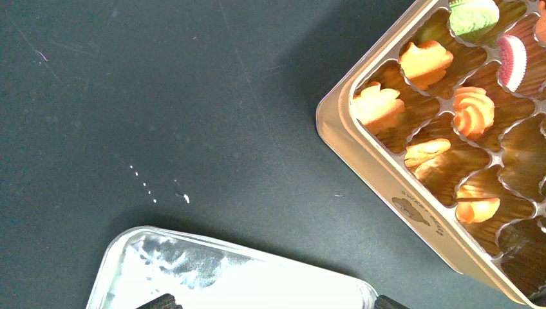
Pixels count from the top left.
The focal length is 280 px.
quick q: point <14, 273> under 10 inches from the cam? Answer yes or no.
Yes
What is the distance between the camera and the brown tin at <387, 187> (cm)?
17.9 centimeters
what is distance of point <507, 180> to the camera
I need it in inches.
7.5 inches
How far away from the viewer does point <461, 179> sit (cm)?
16.6 centimeters
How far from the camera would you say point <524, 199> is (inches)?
6.5 inches
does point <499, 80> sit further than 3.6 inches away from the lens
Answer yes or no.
Yes
